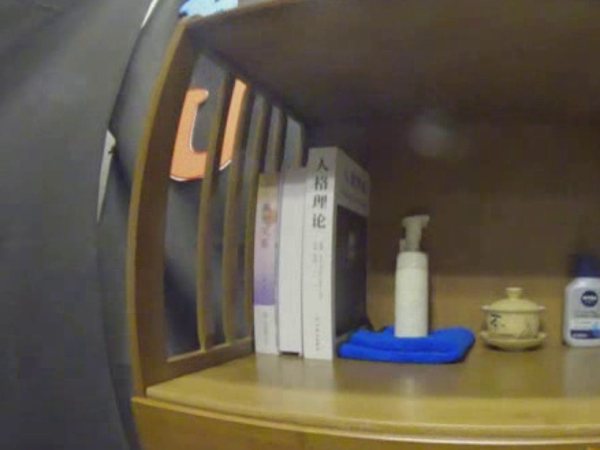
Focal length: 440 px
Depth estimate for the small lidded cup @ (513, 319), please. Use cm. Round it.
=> 48 centimetres
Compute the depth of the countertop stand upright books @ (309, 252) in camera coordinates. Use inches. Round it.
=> 20 inches
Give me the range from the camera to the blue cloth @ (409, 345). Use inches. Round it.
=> 18 inches
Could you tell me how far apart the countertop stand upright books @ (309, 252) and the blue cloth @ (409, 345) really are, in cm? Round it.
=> 17 centimetres
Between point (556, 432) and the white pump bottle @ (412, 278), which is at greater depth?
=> the white pump bottle @ (412, 278)
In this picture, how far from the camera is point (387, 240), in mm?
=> 640 millimetres
